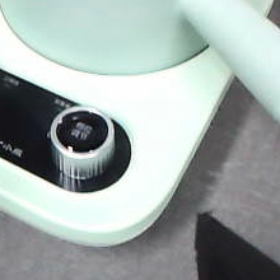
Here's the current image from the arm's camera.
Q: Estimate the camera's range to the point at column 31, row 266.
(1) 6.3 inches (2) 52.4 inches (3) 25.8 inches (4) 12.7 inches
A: 4
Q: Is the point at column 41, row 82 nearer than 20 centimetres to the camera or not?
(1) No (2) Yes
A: 1
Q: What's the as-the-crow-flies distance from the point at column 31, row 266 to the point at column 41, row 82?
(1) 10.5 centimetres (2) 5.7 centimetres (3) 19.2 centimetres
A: 1
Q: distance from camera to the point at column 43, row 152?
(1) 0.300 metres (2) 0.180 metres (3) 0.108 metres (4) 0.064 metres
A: 1
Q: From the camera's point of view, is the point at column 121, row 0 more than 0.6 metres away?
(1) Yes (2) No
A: 2
